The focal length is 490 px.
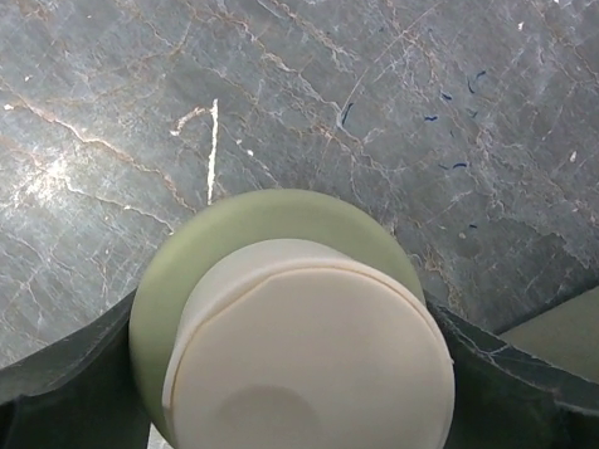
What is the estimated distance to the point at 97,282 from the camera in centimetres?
21.7

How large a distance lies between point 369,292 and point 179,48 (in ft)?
0.573

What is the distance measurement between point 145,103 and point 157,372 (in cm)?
14.2

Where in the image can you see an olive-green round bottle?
[305, 396]

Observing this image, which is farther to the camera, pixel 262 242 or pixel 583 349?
pixel 583 349

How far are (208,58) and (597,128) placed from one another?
20.5 cm

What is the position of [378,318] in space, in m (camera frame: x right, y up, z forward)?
(0.014, -0.016, 0.085)

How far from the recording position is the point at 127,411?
106mm

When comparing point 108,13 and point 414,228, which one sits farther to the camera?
point 414,228

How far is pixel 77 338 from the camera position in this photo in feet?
0.330

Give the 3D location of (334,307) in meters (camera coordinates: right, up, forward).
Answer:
(0.006, -0.014, 0.084)

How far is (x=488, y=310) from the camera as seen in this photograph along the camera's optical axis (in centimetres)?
25.6

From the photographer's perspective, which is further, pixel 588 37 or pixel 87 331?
pixel 588 37

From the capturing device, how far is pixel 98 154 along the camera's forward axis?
0.705 feet

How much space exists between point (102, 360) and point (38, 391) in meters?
0.021

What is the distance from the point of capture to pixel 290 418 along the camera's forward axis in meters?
0.084

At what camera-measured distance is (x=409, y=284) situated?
0.119 m

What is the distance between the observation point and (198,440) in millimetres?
83
